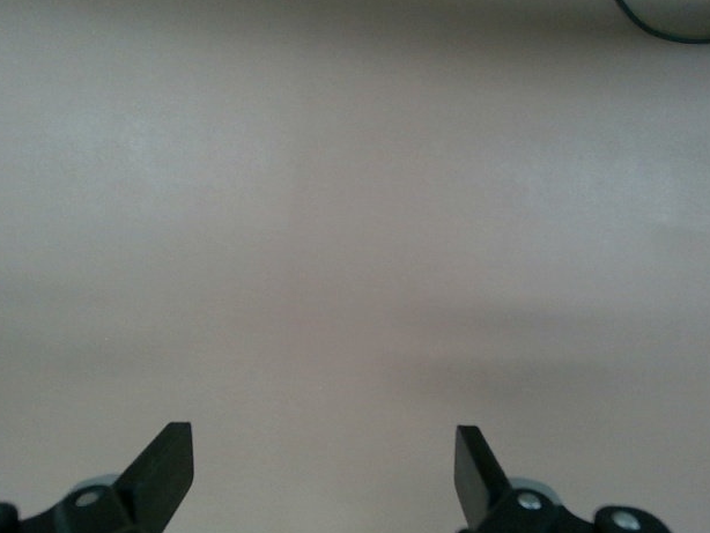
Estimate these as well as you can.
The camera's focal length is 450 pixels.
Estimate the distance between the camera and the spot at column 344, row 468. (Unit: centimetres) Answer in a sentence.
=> It's roughly 59.5 cm from the lens.
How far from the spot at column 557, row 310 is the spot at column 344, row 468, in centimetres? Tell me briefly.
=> About 35.2 cm, straight-line.
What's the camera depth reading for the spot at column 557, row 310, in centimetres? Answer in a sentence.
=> I'd say 57.8 cm.
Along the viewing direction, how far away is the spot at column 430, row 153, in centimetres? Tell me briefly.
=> About 55.0 cm.
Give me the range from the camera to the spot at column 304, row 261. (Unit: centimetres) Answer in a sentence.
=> I'd estimate 56.1 cm.
